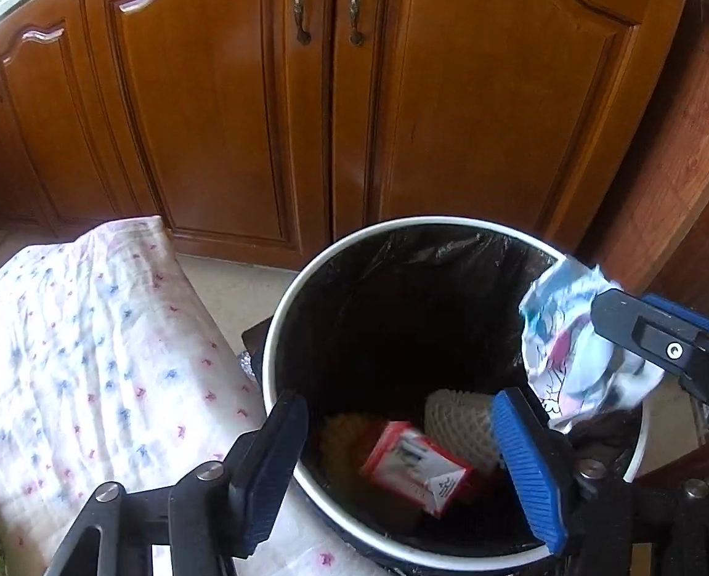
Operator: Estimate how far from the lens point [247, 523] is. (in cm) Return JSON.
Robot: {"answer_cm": 6.9}
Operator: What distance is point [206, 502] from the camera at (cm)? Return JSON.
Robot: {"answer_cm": 6.8}
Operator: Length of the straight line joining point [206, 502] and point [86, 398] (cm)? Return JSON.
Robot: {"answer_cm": 16.2}
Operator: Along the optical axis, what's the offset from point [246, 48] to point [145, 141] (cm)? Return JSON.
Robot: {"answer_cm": 12.0}
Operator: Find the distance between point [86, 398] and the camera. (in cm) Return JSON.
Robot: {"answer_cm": 17.5}
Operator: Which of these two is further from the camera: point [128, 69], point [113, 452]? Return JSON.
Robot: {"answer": "point [128, 69]"}
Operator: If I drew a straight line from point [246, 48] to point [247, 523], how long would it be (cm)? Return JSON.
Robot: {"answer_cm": 52.5}
